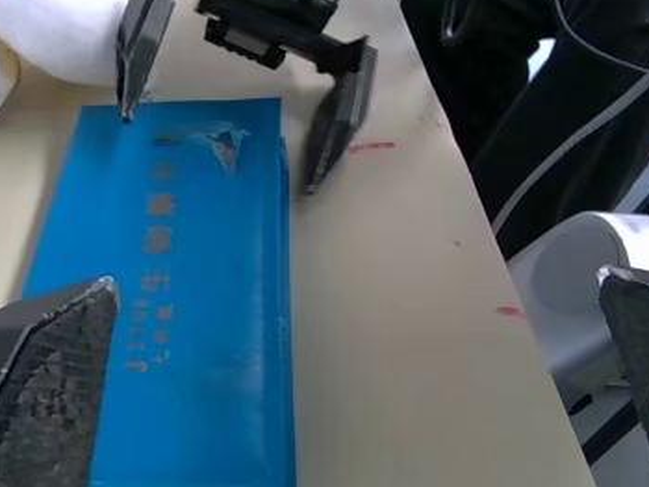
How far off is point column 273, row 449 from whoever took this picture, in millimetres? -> Approximately 186 millimetres
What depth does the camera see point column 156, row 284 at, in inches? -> Approximately 8.9 inches
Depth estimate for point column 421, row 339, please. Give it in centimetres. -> Approximately 23.1 centimetres
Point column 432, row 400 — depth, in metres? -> Approximately 0.216 metres
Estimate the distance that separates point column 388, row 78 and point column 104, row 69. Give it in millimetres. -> Approximately 124 millimetres
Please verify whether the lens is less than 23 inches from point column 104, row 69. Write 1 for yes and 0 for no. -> 1
